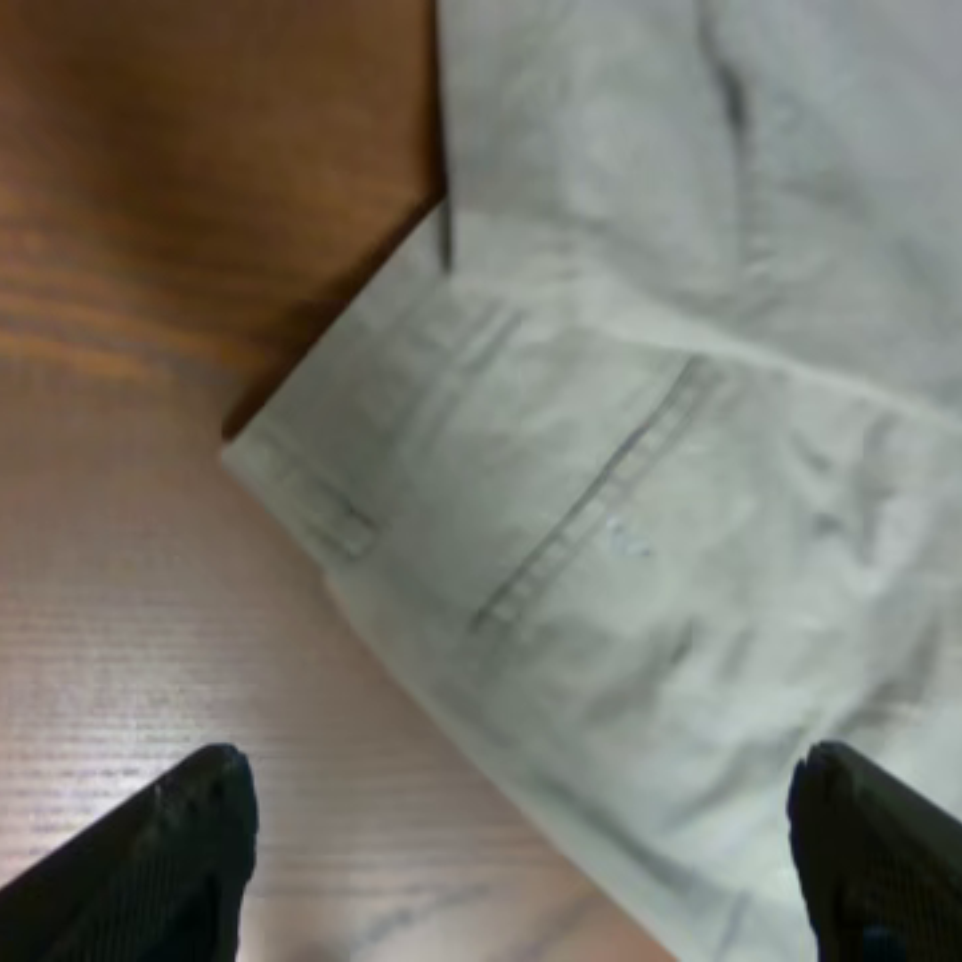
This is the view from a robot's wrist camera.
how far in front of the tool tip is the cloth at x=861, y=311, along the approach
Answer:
Projected onto the approach axis, the distance from the fingertips to the cloth comes to 289 mm.
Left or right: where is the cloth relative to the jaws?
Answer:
To line up with the cloth, the gripper must shift right.
